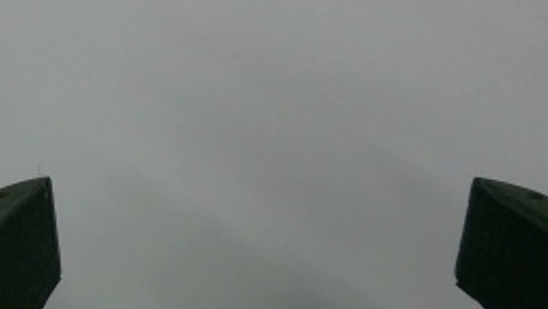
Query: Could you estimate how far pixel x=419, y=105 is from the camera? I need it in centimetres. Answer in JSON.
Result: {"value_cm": 17.2}
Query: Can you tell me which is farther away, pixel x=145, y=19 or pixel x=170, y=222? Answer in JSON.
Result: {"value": "pixel x=145, y=19"}
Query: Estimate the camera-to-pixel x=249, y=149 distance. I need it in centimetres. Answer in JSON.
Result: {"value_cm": 14.9}
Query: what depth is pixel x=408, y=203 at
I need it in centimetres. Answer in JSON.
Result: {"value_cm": 15.0}
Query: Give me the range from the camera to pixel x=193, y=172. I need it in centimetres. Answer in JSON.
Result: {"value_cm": 14.0}
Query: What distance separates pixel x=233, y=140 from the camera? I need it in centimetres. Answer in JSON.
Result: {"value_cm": 14.9}
